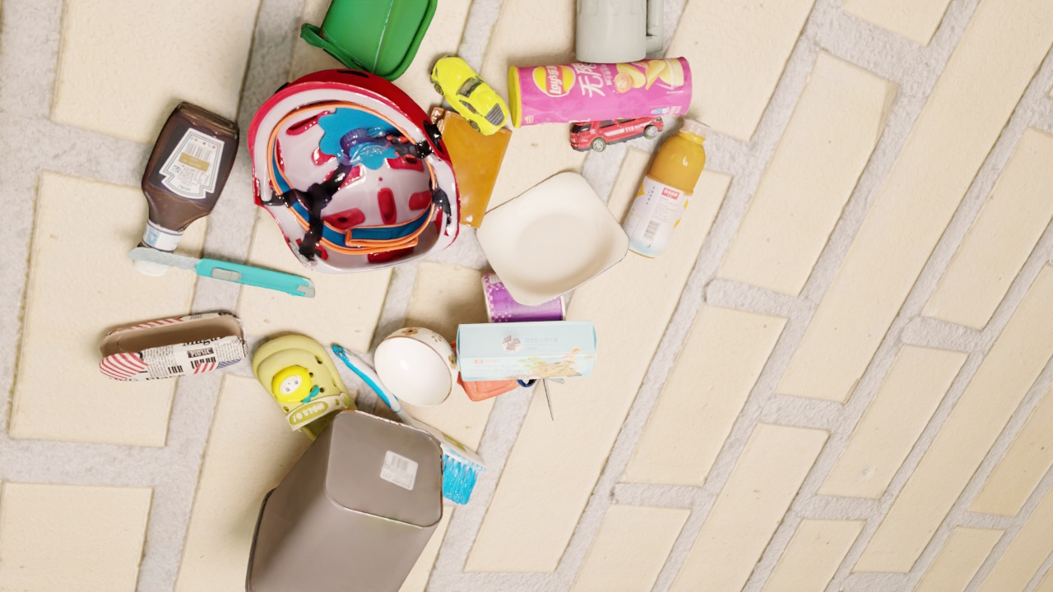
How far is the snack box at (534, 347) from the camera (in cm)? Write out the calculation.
Edge pixels: (455, 352), (597, 349)
Real size across the view ≈ 18.0 cm
Size in pixels = √((597 - 455)² + (352 - 349)²) = 142 px
Focal length ≈ 750 px
Depth = focal length × real size / size in pixels = 750 × 18.0 / 142 = 95.1 cm
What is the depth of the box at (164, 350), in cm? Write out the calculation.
Edge pixels: (100, 362), (246, 341)
Real size across the view ≈ 17.5 cm
Size in pixels = √((246 - 100)² + (362 - 341)²) = 148 px
Depth = focal length × real size / size in pixels = 750 × 17.5 / 148 = 88.7 cm
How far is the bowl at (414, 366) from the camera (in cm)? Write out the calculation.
Edge pixels: (373, 365), (456, 365)
Real size across the view ≈ 11.0 cm
Size in pixels = 456 - 373 = 83 px
Depth = focal length × real size / size in pixels = 750 × 11.0 / 83 = 99.4 cm
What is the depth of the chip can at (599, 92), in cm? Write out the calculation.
Edge pixels: (508, 97), (692, 87)
Real size across the view ≈ 21.9 cm
Size in pixels = √((692 - 508)² + (97 - 87)²) = 184 px
Depth = focal length × real size / size in pixels = 750 × 21.9 / 184 = 89.3 cm
